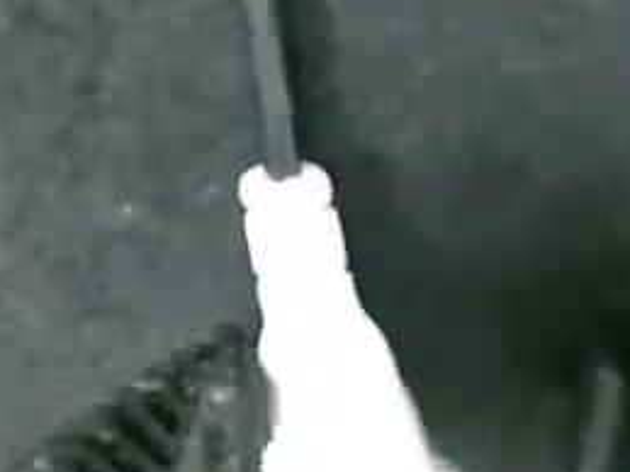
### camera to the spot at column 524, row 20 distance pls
4.0 inches.

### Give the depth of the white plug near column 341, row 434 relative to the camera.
4.7 inches.

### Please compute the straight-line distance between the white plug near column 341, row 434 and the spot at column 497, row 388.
0.8 inches.

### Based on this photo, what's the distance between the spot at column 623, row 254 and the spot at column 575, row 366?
0.6 inches.

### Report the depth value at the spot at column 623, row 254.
4.5 inches.

